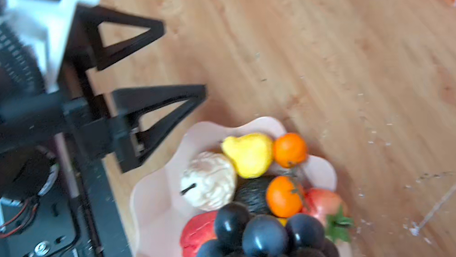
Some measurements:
Taking x as the pixel column, increasing rightward, which object would argmax over x return: the yellow lemon or the strawberry at pixel (x=325, y=206)? The strawberry.
If the strawberry at pixel (x=325, y=206) had been mistakenly moved to exactly where the dark avocado is, which way would it need to go back in the image, right or left? Right.
Using top-left origin pixel coordinates, which of the yellow lemon or the strawberry at pixel (x=325, y=206) has the maximum vertical coordinate? The strawberry.
